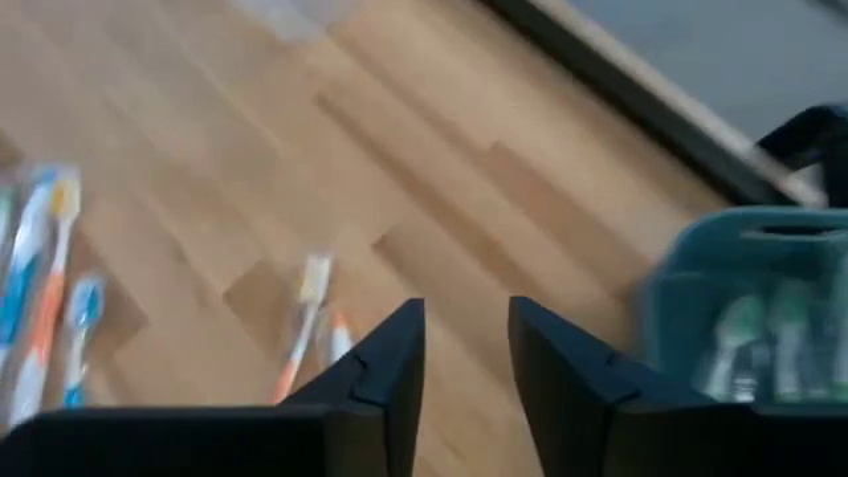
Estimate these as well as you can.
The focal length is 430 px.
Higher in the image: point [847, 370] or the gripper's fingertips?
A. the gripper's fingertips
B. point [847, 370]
A

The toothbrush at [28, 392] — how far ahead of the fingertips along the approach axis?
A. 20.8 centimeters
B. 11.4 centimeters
B

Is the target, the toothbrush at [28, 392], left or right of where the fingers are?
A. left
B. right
A

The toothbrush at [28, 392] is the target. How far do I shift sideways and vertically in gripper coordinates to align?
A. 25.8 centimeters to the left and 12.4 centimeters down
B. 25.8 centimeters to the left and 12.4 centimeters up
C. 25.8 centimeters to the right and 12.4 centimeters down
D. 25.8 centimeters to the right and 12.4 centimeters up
A

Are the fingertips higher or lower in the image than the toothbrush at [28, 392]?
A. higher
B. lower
A

